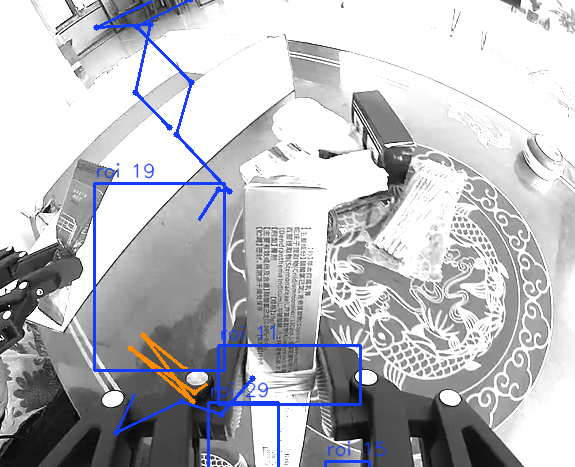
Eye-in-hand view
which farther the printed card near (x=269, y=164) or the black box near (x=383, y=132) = printed card
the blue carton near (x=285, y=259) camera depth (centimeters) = 8
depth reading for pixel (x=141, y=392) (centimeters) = 21
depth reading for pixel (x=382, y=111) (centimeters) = 26
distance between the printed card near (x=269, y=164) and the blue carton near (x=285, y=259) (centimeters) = 23
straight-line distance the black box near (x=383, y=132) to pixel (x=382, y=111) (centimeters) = 3
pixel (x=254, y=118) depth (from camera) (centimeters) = 37
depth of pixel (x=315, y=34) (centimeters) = 166
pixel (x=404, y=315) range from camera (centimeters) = 22
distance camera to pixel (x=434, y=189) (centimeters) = 25
